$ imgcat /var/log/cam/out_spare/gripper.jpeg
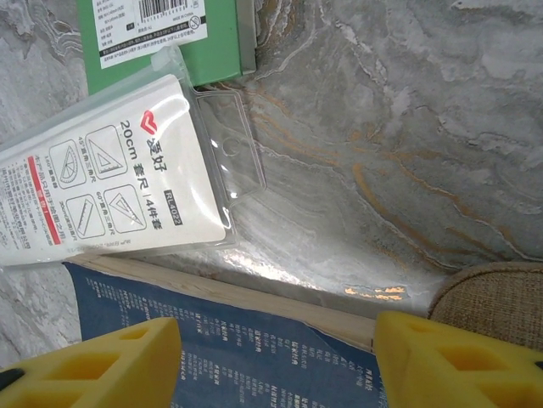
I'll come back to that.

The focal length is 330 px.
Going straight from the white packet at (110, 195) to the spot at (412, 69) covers 15 cm.
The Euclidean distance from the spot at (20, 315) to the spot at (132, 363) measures 26 cm.
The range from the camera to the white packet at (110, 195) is 17 cm.
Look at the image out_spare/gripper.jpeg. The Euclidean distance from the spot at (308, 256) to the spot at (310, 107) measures 6 cm.
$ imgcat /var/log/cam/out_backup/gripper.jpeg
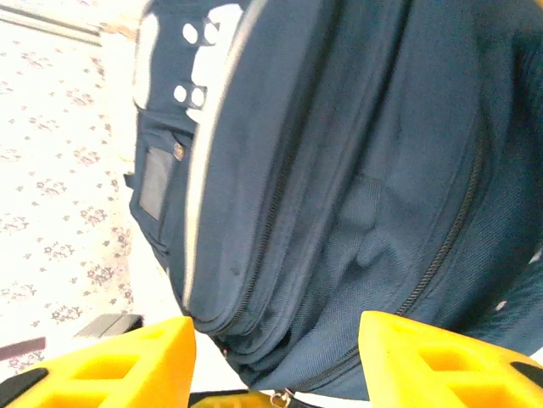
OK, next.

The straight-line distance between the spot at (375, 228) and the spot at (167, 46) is 32 cm.
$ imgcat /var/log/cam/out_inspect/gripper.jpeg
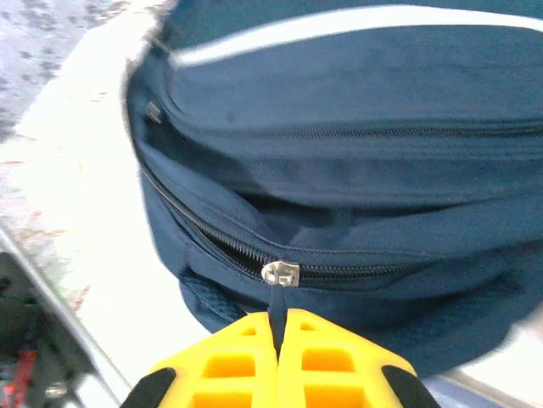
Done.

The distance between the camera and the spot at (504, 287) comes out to 18 cm.
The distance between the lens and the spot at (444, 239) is 15 cm.
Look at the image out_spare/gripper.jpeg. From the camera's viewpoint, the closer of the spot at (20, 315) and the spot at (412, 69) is the spot at (412, 69).
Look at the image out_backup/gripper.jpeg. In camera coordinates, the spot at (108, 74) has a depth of 61 cm.
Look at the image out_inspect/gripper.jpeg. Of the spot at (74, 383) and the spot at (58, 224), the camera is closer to the spot at (74, 383).
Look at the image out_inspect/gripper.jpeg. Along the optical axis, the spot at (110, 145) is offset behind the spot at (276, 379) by 33 cm.
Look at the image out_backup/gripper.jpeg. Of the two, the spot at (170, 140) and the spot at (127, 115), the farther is the spot at (127, 115).
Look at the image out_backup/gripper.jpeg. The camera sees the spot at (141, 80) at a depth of 40 cm.
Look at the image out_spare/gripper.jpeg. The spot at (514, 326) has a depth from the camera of 8 cm.
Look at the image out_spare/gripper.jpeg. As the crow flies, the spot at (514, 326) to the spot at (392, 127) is 7 cm.
